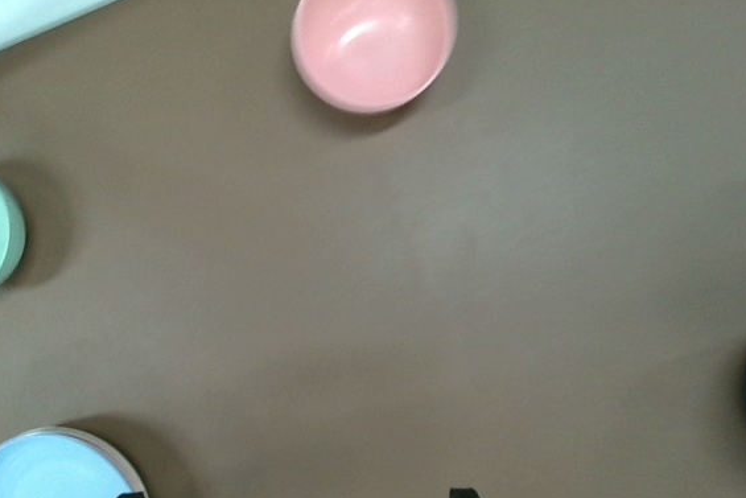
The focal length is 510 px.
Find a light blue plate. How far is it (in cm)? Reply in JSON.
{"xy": [46, 484], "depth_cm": 50.6}
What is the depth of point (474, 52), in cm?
47.5
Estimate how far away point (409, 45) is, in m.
0.469
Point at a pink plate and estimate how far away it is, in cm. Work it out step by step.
Location: (370, 50)
Opposite edges: (293, 54), (449, 54)
Size in the image = 449 - 293 = 156 px
Real size ≈ 13.4 cm
Depth = focal length · real size / size in the image = 510 · 13.4 / 156 = 43.8 cm
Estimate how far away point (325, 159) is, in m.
0.494
